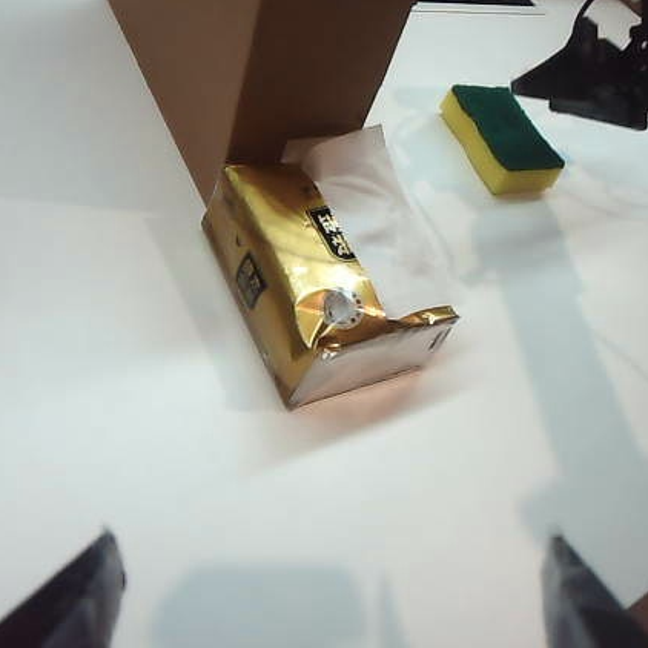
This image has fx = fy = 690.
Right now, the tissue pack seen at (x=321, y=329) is 26.7 centimeters from the gripper tips.
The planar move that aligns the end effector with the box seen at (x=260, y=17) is 6.1 centimeters left and 2.7 centimeters up.
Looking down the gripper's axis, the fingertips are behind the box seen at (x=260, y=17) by 29.5 centimeters.
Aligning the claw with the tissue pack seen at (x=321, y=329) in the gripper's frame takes 3.3 centimeters left and 11.7 centimeters down.
